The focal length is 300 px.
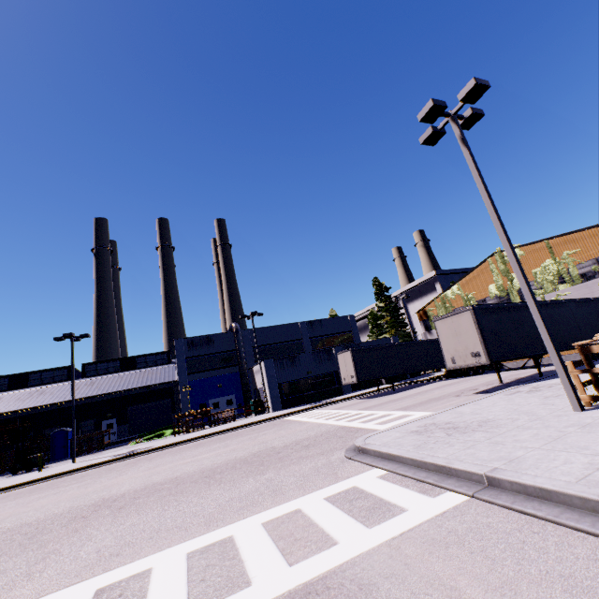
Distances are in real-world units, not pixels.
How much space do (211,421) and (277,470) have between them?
19.9 m

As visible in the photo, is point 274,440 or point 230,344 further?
point 230,344

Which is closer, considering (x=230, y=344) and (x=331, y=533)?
(x=331, y=533)

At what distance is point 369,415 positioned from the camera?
16281mm

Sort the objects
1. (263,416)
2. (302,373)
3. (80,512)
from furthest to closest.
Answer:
1. (302,373)
2. (263,416)
3. (80,512)

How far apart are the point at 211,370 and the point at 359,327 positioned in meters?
50.0

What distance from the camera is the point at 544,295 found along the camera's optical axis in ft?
81.9

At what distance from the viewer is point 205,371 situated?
35438mm

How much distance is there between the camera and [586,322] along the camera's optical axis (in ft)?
57.4

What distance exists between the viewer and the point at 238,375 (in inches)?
1438

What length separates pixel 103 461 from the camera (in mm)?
19734

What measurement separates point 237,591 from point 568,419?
814 cm

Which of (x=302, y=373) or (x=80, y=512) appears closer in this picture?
(x=80, y=512)

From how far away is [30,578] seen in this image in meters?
5.83

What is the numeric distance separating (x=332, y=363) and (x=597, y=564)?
29.7m

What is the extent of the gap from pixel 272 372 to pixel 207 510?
2255cm

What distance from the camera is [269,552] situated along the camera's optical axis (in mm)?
4871

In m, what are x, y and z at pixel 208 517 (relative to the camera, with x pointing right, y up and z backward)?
(-2.12, -5.05, -6.95)

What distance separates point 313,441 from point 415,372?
17022 mm

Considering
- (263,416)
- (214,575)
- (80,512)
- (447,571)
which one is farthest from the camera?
(263,416)

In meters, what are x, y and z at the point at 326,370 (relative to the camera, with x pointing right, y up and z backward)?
(2.86, -7.57, -32.09)

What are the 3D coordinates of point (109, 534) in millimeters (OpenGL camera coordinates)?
(-4591, -5673, -7219)

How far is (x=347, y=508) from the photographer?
5809 mm
